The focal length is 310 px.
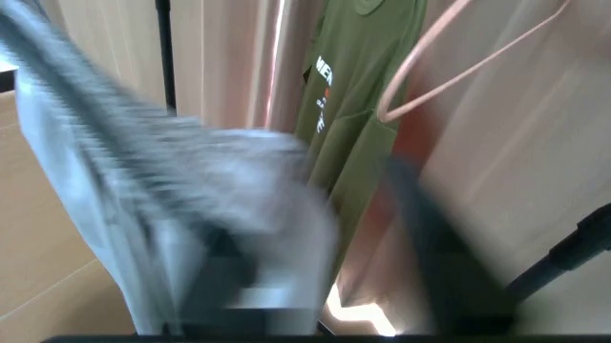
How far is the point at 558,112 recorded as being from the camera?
0.453 m

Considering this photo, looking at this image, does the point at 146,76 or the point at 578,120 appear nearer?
the point at 578,120

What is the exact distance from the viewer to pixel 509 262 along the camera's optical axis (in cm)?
63.8

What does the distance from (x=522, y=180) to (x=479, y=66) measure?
8.45 inches

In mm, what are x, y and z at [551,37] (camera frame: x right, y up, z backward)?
(328, 179, -412)

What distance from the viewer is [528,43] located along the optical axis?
0.427 meters

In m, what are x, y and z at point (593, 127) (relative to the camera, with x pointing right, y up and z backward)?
(0.410, 0.063, -0.440)

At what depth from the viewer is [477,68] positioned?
1.568 feet

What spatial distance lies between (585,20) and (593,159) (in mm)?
202

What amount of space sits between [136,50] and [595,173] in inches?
41.25

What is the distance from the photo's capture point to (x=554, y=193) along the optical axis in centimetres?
51.6

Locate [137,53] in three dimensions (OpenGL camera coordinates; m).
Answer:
(-0.467, 0.333, -0.876)

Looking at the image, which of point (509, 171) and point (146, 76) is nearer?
point (509, 171)

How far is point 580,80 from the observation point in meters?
0.419

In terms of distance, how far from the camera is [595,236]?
0.281 m

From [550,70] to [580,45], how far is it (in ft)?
0.132

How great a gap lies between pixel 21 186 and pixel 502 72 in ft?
4.653

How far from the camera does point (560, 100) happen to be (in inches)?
17.42

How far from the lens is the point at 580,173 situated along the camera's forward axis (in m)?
0.479

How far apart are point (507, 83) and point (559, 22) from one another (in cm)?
9.3
